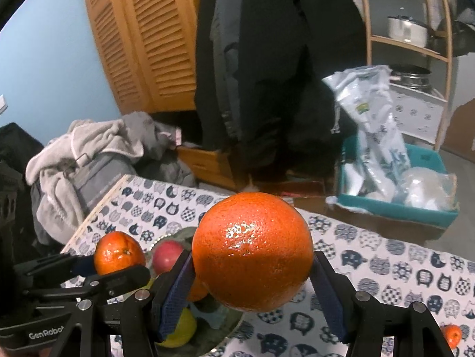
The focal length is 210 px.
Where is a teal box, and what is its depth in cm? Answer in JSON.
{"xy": [420, 156], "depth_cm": 50.9}
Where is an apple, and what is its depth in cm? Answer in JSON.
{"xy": [167, 251], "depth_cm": 32.7}
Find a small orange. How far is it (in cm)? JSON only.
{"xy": [117, 250], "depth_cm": 13.2}
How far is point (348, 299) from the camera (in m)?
0.070
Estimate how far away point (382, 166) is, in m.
0.453
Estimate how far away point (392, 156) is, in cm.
43.9
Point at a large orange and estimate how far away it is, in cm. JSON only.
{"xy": [252, 247], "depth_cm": 9.0}
